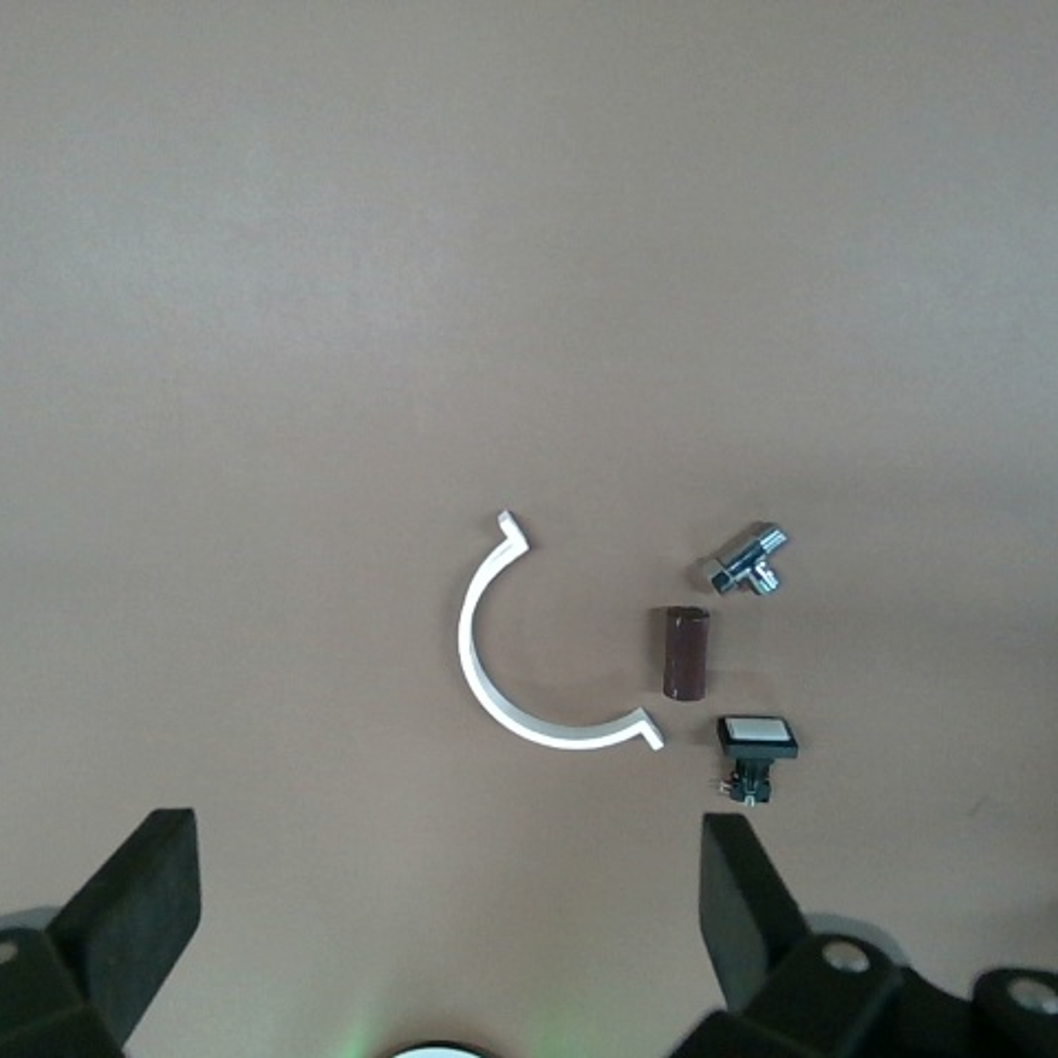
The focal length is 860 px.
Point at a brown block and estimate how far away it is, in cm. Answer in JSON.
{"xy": [679, 651], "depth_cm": 59.0}
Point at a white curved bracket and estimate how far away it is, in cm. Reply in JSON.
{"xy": [481, 682], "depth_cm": 60.7}
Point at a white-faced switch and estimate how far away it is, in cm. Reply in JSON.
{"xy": [752, 743], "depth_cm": 59.5}
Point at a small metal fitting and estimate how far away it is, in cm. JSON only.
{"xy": [752, 563], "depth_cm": 58.3}
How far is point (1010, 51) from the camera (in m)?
0.525
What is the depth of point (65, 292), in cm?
58.4
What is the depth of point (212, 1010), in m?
0.698
